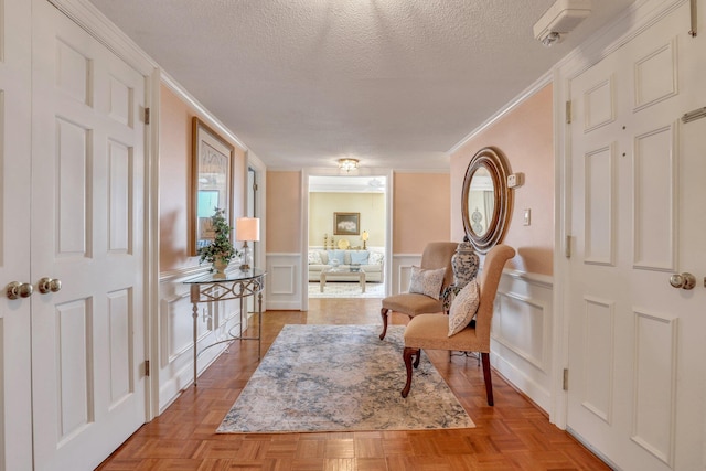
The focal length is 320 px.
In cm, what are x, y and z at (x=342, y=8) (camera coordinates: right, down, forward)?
(-5, -104, 148)

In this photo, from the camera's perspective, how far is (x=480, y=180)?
3.12 m

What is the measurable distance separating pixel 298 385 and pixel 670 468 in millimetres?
2036

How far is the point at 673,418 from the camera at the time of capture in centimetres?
129

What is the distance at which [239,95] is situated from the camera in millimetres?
2410

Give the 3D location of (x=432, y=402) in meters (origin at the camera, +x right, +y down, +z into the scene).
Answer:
(0.55, 1.14, 2.21)

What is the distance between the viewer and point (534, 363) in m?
2.26

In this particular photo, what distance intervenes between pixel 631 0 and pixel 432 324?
2.03 metres

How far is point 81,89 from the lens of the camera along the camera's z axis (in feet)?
4.86

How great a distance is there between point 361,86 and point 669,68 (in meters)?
1.58

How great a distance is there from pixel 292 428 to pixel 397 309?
5.47 ft

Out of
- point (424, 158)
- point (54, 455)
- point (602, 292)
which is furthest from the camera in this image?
point (424, 158)

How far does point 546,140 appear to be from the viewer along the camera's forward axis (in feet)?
7.07

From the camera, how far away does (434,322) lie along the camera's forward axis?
94.5 inches

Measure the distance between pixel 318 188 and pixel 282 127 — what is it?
5.21 m

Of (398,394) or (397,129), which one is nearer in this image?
(398,394)

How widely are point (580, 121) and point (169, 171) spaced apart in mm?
2592

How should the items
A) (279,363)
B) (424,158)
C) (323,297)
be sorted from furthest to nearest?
1. (323,297)
2. (424,158)
3. (279,363)

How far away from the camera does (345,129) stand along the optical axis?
10.5 feet

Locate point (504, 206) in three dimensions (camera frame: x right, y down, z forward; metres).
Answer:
(1.26, -0.24, 2.70)

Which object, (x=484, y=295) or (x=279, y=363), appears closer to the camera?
(x=484, y=295)

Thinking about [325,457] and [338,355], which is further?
[338,355]

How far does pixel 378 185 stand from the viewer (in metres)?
7.62
